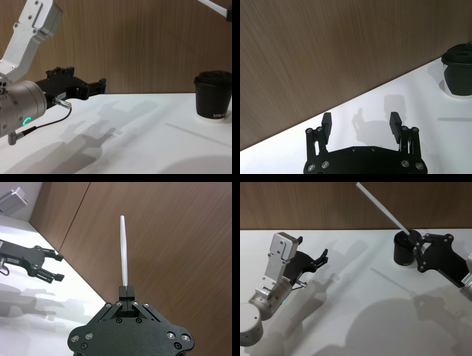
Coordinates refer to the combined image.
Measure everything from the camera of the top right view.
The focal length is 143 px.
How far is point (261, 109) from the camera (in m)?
0.311
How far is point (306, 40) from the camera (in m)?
0.301
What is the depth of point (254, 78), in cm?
28.2
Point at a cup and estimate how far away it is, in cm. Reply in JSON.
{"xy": [459, 70], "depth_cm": 29.2}
